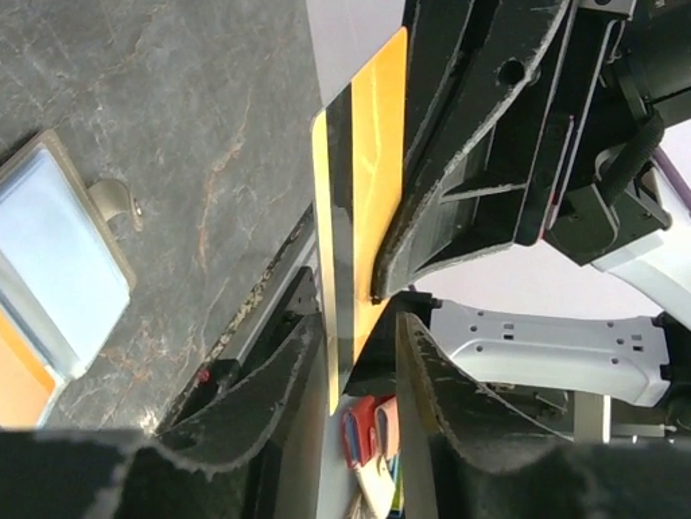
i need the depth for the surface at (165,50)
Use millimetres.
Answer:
The camera is 387 mm from the surface at (165,50).
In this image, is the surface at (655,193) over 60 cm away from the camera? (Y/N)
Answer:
N
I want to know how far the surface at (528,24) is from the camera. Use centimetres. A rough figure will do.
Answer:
Depth: 18 cm.
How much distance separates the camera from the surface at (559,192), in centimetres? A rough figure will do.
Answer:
22 cm or so.
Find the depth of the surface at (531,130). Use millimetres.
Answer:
Approximately 204 mm.
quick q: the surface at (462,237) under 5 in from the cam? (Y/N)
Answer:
N
